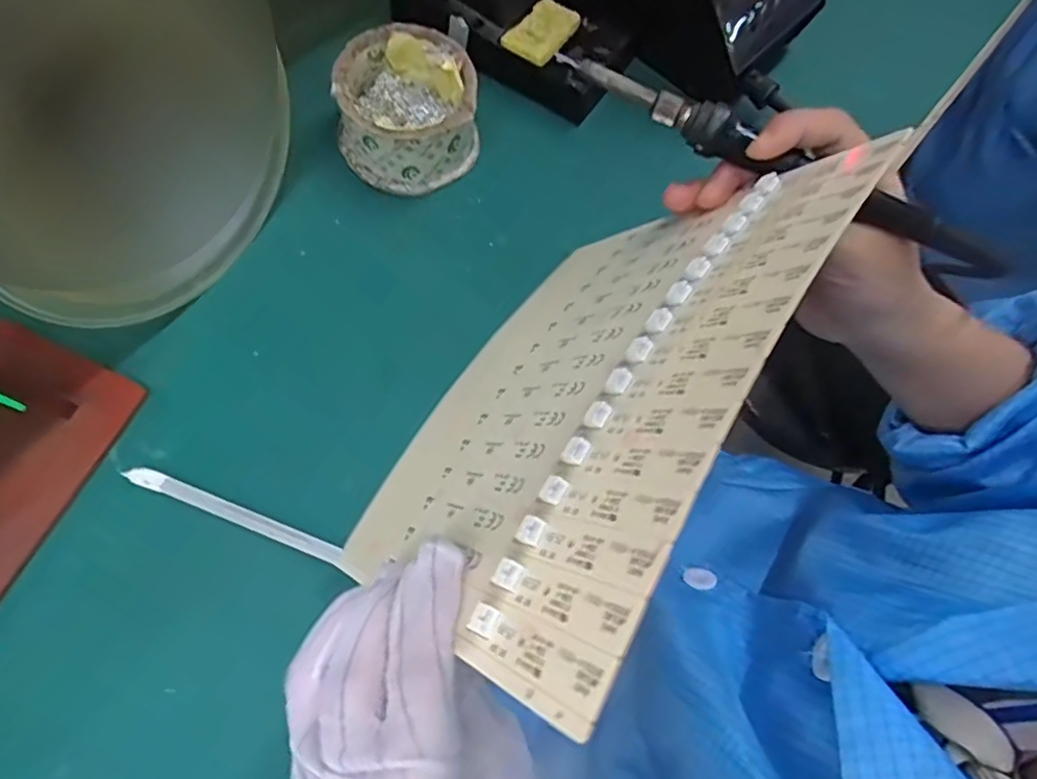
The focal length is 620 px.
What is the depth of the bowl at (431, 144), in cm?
39.7
